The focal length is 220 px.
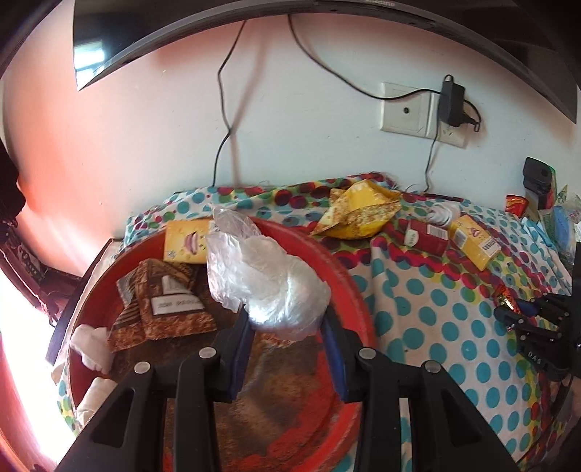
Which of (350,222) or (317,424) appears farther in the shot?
(350,222)

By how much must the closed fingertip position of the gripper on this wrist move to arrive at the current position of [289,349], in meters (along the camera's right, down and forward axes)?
(0.003, 0.057, 0.061)

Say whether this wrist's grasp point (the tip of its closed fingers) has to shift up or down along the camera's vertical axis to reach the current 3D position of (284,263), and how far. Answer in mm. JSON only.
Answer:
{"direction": "up", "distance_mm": 29}

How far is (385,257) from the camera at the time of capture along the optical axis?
0.249 m

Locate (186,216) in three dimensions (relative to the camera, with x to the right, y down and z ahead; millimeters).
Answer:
(-175, -59, 360)

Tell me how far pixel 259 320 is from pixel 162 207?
36.5 cm

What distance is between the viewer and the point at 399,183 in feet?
1.202

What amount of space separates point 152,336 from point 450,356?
0.940 feet

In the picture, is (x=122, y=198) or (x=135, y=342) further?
(x=122, y=198)

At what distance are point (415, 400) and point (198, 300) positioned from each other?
7.27 inches

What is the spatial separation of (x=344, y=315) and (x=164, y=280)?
0.170 metres

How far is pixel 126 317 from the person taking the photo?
156mm

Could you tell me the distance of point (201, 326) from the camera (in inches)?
7.14

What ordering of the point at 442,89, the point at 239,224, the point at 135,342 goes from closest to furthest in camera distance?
the point at 239,224
the point at 135,342
the point at 442,89

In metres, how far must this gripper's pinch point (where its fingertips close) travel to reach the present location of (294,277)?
0.037

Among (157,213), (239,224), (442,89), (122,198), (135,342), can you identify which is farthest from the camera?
(122,198)

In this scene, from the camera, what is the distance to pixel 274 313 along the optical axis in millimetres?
95

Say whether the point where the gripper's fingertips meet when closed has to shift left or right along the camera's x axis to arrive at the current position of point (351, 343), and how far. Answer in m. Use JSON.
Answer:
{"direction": "right", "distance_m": 0.028}

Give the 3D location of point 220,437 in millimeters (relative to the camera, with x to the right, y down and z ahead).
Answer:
(-55, 156, 131)

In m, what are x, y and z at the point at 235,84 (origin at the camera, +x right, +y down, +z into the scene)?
(-0.082, -0.267, 0.281)

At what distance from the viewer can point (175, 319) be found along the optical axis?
0.568ft

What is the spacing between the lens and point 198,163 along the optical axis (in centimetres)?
39.2

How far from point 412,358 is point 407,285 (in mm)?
89

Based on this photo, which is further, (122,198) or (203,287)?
(122,198)

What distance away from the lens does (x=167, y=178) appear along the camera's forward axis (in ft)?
1.384

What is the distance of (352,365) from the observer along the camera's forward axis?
0.241 ft

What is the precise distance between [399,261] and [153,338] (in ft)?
0.934
